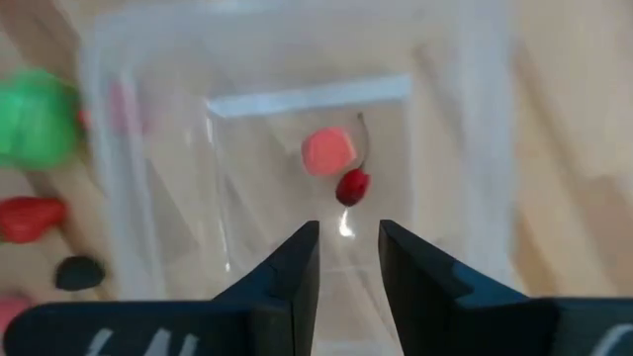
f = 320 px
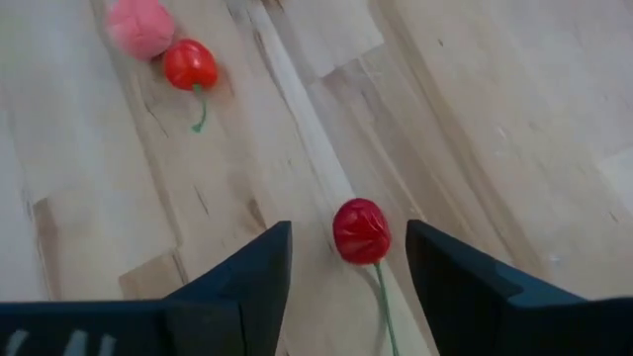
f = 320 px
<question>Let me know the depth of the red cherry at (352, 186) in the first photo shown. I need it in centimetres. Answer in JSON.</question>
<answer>{"answer_cm": 18.5}</answer>
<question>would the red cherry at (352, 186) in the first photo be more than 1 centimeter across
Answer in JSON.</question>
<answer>{"answer": true}</answer>
